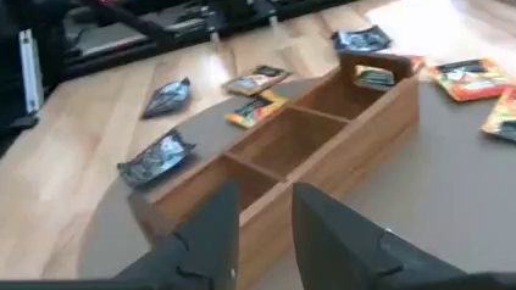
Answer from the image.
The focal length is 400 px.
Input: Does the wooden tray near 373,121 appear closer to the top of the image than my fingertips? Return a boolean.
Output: true
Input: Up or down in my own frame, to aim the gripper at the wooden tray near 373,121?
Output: down
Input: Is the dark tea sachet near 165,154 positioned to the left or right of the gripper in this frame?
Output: left
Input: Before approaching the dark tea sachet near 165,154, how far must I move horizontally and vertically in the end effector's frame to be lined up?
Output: left: 0.077 metres / down: 0.107 metres
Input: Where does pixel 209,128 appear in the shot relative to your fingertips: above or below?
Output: above
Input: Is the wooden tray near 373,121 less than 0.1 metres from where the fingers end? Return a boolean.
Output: false
